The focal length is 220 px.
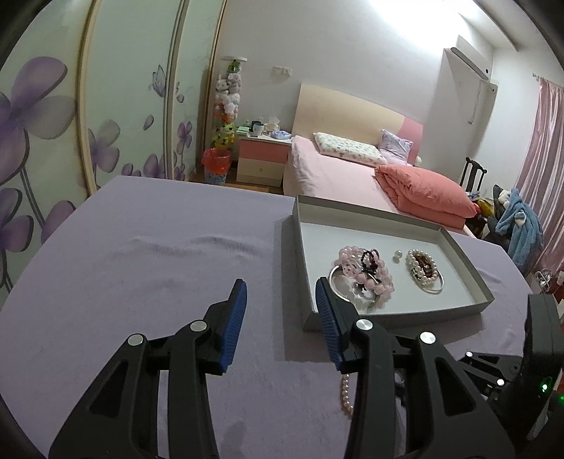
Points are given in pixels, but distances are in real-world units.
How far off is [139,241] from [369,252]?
11.89 inches

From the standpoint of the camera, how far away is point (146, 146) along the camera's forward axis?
998 mm

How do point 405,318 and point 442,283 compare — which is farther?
point 442,283

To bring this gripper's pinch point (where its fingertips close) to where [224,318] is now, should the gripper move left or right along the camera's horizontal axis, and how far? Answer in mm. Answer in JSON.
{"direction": "left", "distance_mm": 23}

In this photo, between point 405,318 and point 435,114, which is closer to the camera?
point 405,318

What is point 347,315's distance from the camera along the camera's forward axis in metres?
0.083

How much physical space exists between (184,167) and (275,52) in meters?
1.387

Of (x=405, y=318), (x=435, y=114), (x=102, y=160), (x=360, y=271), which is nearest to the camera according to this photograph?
(x=405, y=318)

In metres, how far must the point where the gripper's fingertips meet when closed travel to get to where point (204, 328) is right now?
0.065

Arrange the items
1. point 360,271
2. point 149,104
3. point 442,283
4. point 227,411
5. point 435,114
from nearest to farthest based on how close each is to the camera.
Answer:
point 227,411
point 360,271
point 442,283
point 149,104
point 435,114

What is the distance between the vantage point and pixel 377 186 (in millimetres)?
1435

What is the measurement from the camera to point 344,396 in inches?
5.45

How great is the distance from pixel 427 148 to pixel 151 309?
2932 mm

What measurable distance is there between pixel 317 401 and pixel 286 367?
0.136 feet

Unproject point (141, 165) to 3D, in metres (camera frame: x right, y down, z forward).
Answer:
(-0.787, -0.356, 1.007)

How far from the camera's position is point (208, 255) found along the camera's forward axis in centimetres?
24.5

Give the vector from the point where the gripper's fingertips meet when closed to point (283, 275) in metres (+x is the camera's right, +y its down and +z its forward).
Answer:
(0.003, 0.018, 0.113)

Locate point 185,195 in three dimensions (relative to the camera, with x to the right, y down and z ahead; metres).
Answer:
(-0.162, -0.057, 0.340)

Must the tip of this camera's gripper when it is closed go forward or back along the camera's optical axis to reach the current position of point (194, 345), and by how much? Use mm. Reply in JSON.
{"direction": "back", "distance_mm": 67}

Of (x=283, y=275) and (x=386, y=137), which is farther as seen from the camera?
(x=386, y=137)

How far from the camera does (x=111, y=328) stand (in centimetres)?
14.0

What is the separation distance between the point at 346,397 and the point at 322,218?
0.852ft

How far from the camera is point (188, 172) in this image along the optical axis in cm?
178.3

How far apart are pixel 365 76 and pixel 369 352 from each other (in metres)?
2.416

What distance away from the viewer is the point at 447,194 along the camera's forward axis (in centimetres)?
109.8

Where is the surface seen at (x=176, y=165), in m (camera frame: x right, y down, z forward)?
(-0.801, -0.486, 1.473)

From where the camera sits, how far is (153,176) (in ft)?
3.869
